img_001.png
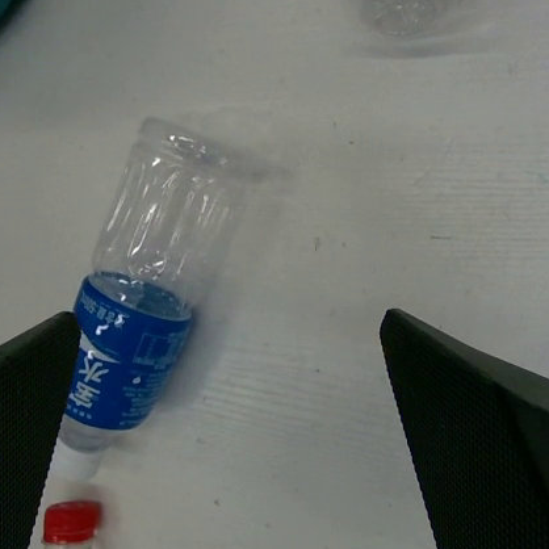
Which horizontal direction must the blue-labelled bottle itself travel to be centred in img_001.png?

right

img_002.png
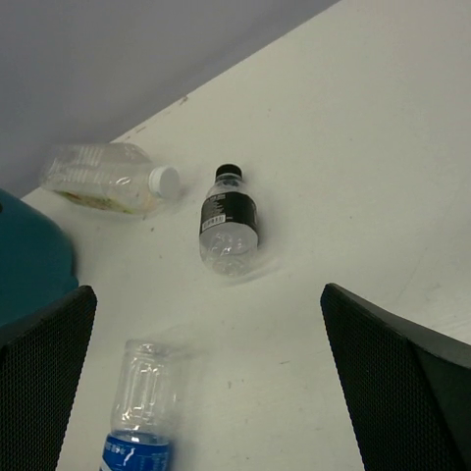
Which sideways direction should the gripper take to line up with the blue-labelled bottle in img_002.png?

left

